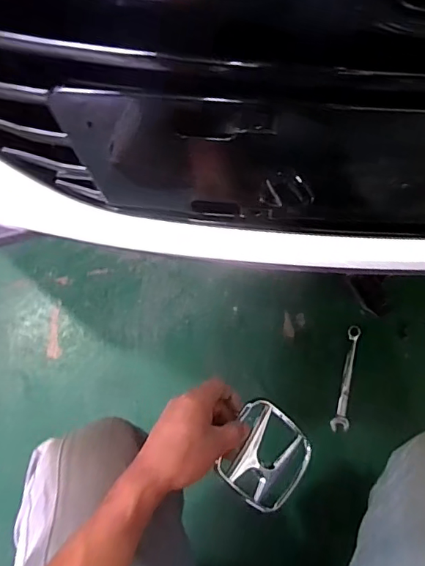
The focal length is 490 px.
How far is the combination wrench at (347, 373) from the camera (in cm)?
84.8
